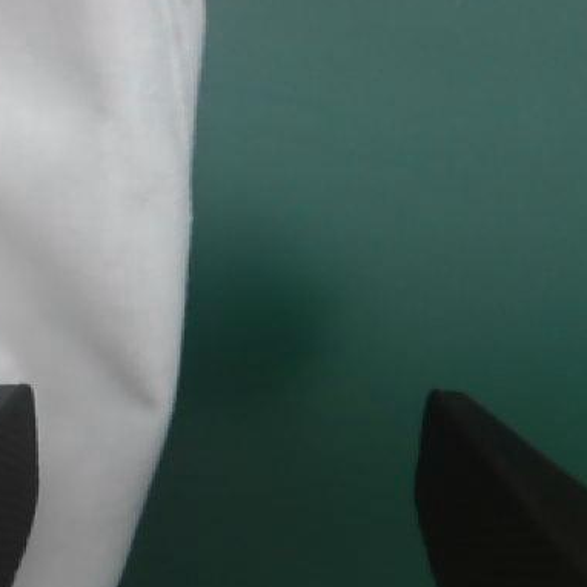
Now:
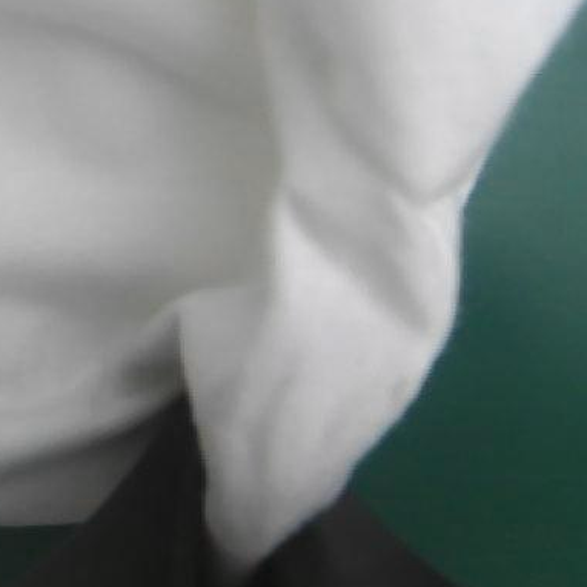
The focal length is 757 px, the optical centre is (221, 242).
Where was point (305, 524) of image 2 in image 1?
on the gripper
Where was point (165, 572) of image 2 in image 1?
on the gripper
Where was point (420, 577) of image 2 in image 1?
on the gripper
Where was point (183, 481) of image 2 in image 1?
on the gripper
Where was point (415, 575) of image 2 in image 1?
on the gripper
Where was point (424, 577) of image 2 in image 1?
on the gripper
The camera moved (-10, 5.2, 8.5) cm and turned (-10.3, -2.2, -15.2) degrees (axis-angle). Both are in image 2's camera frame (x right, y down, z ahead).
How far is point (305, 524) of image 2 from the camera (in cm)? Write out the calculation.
Match in image 1: it moves with the camera, so can't triangulate
Depth by eye: about 8.1 cm
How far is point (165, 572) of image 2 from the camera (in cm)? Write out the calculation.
Match in image 1: it moves with the camera, so can't triangulate
Depth by eye: about 7.1 cm
